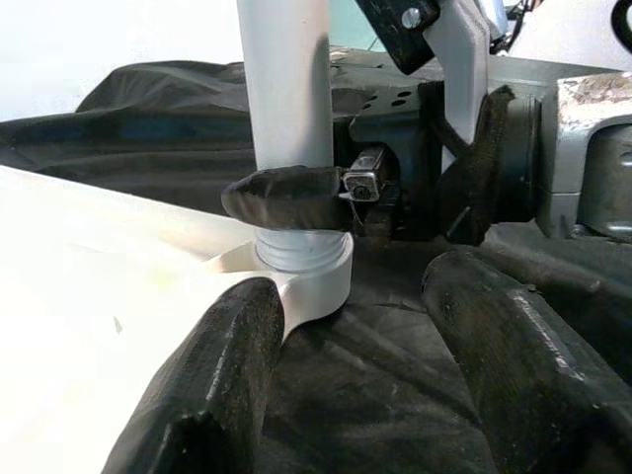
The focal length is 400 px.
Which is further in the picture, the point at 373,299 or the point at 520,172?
the point at 373,299

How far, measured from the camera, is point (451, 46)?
130mm

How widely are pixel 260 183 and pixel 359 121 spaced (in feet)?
0.163

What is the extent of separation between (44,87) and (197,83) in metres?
0.184

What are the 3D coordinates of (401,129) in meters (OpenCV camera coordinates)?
(0.031, -0.040, 0.151)

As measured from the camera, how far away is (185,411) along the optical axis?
0.056 meters

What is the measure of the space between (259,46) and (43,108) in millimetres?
467

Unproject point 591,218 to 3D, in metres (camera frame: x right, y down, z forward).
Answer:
(0.093, -0.006, 0.136)

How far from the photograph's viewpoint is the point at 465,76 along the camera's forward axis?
135 millimetres

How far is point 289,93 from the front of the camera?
0.550ft

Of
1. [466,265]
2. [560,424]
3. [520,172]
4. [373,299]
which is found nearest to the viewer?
[560,424]

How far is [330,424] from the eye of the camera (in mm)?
180

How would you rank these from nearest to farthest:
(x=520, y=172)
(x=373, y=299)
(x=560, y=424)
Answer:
(x=560, y=424), (x=520, y=172), (x=373, y=299)

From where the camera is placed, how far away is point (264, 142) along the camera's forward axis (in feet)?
0.598

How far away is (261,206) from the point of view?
17.3 centimetres

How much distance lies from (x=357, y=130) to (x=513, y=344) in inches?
4.69

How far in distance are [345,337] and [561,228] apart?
0.396 ft

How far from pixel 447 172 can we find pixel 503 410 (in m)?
0.097

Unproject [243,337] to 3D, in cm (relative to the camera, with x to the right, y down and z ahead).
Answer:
(-1.4, 1.8, 7.1)

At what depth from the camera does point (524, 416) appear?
63 millimetres

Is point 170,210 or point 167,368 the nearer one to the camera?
point 167,368

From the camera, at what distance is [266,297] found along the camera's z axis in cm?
9.0

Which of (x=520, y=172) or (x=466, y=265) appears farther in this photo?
(x=520, y=172)
